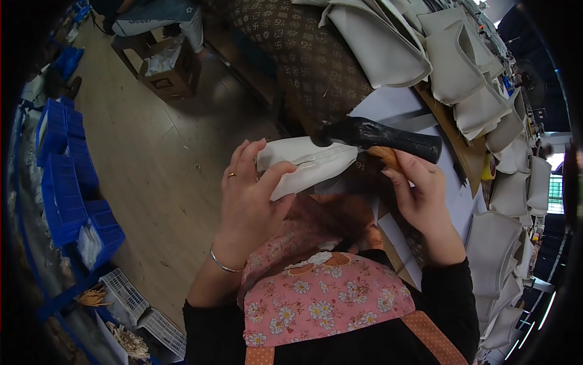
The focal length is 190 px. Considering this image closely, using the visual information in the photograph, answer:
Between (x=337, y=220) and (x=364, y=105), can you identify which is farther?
(x=337, y=220)

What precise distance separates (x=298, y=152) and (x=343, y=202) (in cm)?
37.6

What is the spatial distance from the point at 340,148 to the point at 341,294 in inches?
8.34

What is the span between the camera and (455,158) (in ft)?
1.23

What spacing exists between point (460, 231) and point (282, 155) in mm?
584

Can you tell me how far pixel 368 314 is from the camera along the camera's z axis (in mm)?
182

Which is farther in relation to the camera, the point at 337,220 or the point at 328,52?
the point at 337,220

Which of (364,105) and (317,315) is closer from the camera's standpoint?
(317,315)

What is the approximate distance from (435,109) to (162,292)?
1.77 meters

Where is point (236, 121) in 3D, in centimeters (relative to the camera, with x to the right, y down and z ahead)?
(-32.7, -37.0, 99.3)

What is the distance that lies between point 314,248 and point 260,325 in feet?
0.74

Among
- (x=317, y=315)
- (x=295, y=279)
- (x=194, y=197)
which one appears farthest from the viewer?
(x=194, y=197)

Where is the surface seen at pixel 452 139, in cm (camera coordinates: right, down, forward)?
(39.5, -11.4, 32.8)

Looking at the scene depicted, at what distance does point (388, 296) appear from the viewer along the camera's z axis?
19.8cm

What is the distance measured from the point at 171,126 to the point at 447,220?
1.28 m

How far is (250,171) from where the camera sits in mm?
226

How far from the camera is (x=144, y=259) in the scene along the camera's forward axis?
941 millimetres

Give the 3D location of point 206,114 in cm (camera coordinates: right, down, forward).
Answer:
(-51.6, -42.1, 96.2)

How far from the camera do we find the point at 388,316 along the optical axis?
172 mm

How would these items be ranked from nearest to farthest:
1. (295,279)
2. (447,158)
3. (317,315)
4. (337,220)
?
(317,315) < (295,279) < (447,158) < (337,220)

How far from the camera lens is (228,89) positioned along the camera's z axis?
3.190 feet

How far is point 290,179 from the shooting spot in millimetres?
263

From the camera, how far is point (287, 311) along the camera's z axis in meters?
0.19
